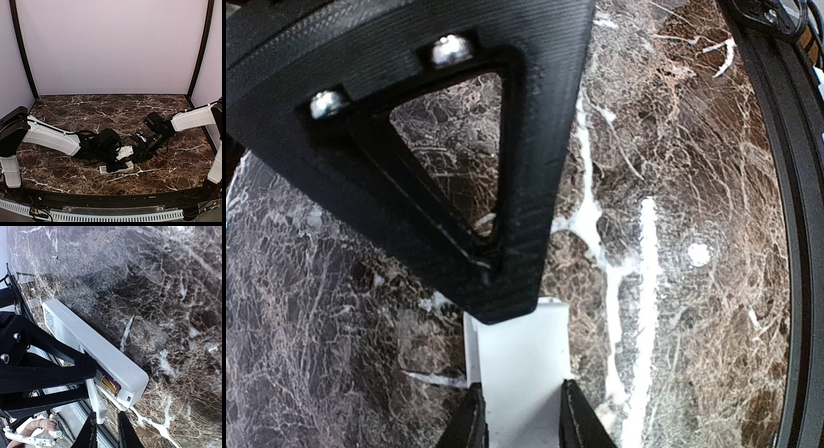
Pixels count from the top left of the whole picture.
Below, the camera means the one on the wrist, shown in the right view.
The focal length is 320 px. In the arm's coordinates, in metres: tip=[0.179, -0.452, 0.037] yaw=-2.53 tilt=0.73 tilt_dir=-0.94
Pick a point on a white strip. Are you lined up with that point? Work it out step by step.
White strip: pixel (515, 350)
Going straight down, the gripper lands at: (524, 392)
Error right in the image ≈ -0.002 m
Error up in the image ≈ 0.015 m
Image right, in the arm's axes = (cos(yaw), sin(yaw)) = (cos(-2.53), sin(-2.53)) = (-0.819, -0.574)
Image up, in the arm's axes = (-sin(yaw), cos(yaw)) = (0.574, -0.819)
Move = error right · image right + error up · image up = -0.002 · (-0.819, -0.574) + 0.015 · (0.574, -0.819) = (0.010, -0.011) m
New position = tip + move = (0.179, -0.452) + (0.010, -0.011) = (0.189, -0.463) m
Length of the move = √(0.010² + (-0.011)²) = 0.015 m
Lined up (within 0.02 m)? 0.015 < 0.02, so yes
